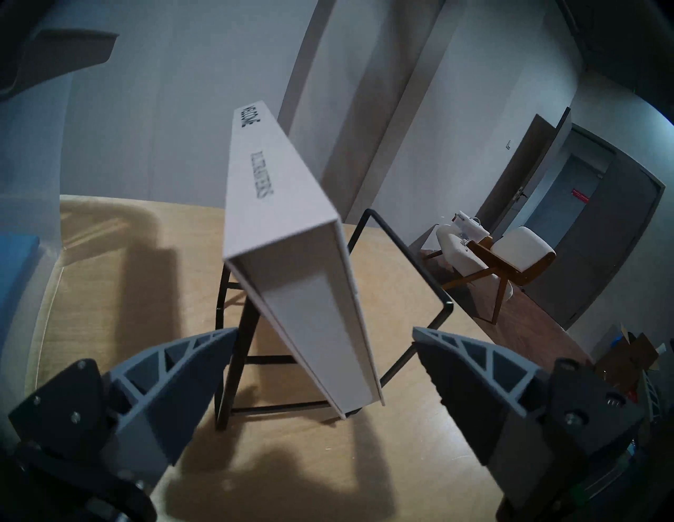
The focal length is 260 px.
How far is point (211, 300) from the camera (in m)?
0.258
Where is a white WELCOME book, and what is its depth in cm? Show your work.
Location: (292, 255)
Opposite edges: (248, 296), (344, 233)
Span in pixels = sqrt((344 - 248)^2 + (296 - 233)^2) = 115 px
Real span ≈ 3.3 cm
Distance = focal length * real span / span in pixels = 260 * 3.3 / 115 = 7.5 cm
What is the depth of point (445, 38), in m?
1.216
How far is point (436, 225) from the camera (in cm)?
233.3
